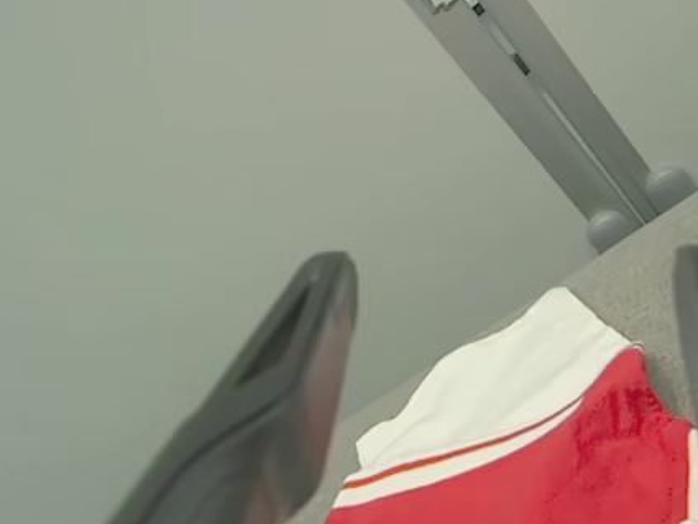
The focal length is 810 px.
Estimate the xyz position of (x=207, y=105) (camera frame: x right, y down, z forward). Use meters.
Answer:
(-0.116, -0.132, 0.705)

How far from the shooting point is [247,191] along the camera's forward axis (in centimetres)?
74.2

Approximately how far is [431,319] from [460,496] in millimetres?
464

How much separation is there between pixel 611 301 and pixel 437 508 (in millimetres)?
125

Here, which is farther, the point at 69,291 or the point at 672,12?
the point at 69,291

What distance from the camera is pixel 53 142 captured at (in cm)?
74.1

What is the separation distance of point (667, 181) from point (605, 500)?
0.481 metres

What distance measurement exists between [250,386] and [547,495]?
0.708 feet

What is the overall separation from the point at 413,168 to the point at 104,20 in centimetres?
27.6

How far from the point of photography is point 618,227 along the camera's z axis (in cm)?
69.4

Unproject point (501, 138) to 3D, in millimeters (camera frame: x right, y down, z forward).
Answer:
(132, -105, 681)

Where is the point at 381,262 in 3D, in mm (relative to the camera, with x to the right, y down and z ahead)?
(33, 0, 755)

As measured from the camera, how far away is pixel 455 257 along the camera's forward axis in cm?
74.4

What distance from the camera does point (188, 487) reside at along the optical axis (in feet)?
0.253

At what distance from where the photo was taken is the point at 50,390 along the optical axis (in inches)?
35.06

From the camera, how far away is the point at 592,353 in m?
0.329

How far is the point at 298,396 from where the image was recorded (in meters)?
0.087

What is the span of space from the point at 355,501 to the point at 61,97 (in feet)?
1.597

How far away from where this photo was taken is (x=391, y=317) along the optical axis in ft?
2.576
